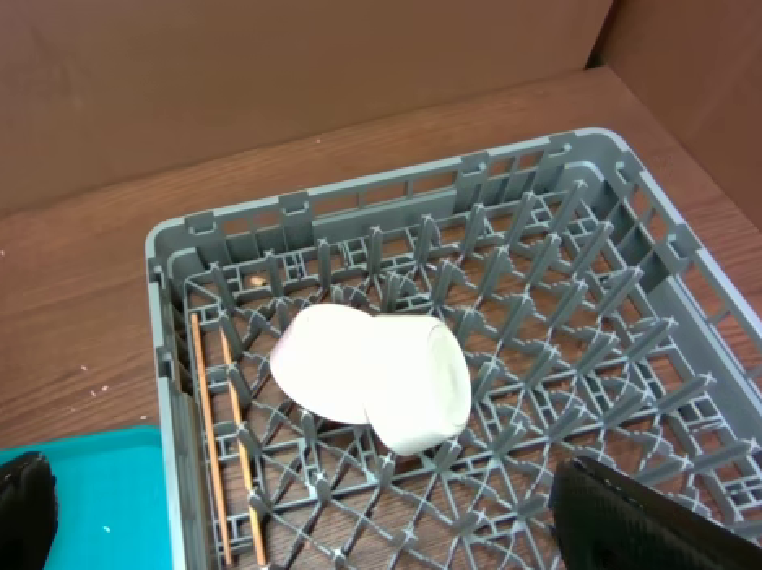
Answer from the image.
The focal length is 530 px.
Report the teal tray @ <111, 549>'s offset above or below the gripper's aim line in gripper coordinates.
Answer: 32.7 centimetres down
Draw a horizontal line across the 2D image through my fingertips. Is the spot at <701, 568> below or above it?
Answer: below
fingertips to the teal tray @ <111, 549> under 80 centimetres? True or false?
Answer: true
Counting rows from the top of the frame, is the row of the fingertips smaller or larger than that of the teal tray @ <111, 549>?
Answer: smaller
